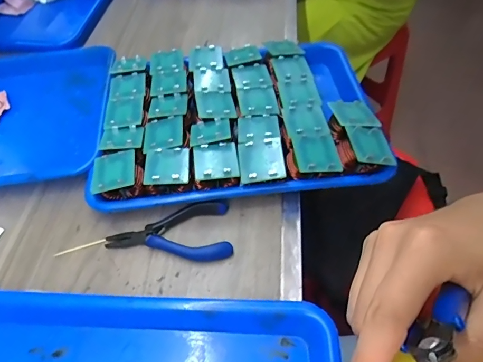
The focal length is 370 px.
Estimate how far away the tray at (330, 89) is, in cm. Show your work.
Edge pixels: (84, 197), (397, 163)
Physical span across the view ≈ 38.0 cm
Span in the image = √((397 - 84)² + (197 - 163)²) = 315 px
Distance = focal length · physical span / span in the image = 370 · 38.0 / 315 = 44.6 cm
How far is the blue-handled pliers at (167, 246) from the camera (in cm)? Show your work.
Edge pixels: (105, 246), (227, 202)
Physical span across the view ≈ 13.2 cm
Span in the image = √((227 - 105)² + (246 - 202)²) = 130 px
Distance = focal length · physical span / span in the image = 370 · 13.2 / 130 = 37.6 cm
